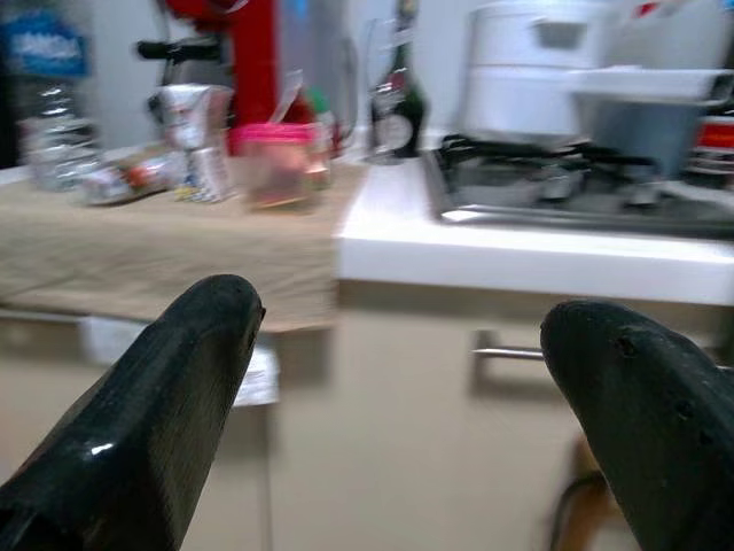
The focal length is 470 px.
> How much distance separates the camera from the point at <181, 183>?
15.8 inches
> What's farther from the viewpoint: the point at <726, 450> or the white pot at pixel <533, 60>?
The white pot at pixel <533, 60>
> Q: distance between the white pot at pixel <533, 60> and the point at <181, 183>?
17.4 inches
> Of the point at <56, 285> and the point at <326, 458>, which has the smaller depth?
The point at <56, 285>
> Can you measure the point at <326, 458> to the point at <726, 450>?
16.6 inches
